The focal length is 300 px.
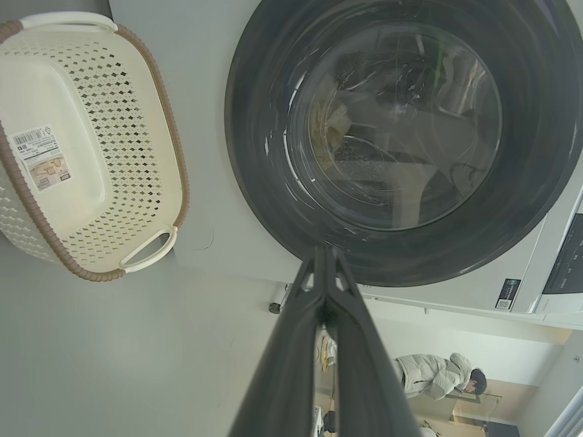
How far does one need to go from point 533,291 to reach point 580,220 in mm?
131

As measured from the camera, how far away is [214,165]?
1.647 ft

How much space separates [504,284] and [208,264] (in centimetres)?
52.2

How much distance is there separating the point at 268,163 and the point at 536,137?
354mm

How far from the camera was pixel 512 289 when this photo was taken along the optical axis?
1.414 feet

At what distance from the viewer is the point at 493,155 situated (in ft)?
1.227

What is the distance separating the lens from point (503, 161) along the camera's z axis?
36.5 centimetres

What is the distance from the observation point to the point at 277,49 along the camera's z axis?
1.248 ft

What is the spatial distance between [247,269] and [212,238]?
0.087 meters

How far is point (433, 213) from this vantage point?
1.466 feet

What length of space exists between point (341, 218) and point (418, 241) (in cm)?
13.0

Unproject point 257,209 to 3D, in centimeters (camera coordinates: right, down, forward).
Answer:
(-5.3, -1.3, 47.9)

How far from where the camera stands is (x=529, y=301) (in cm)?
43.3

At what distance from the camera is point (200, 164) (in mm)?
506

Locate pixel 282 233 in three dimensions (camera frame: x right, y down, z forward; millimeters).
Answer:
(-15, 25, 490)

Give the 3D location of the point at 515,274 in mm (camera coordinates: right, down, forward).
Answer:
(339, 86, 418)

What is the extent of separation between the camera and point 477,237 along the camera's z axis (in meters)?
0.410
